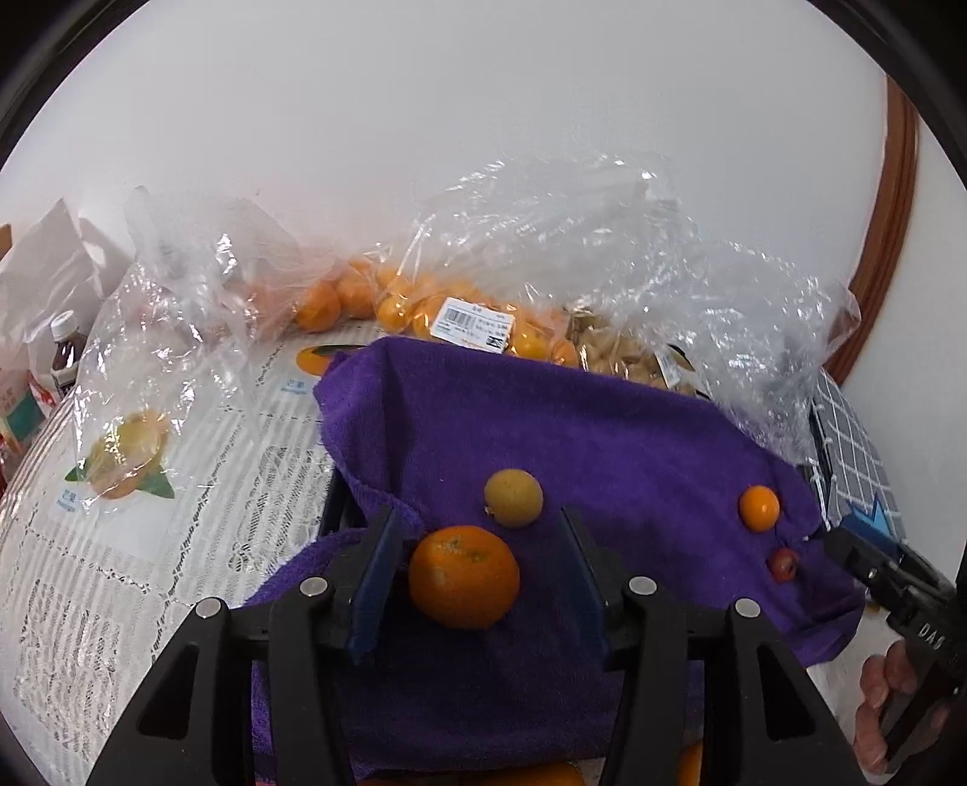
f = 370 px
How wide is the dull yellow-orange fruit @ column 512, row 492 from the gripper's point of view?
The dull yellow-orange fruit @ column 512, row 492 measures 2.7 cm across.
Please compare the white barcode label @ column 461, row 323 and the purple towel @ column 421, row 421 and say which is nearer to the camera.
When the white barcode label @ column 461, row 323 and the purple towel @ column 421, row 421 are compared by distance to the camera, the closer is the purple towel.
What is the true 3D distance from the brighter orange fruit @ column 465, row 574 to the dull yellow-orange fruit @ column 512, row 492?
The direct distance between the brighter orange fruit @ column 465, row 574 and the dull yellow-orange fruit @ column 512, row 492 works out to 5.4 cm.
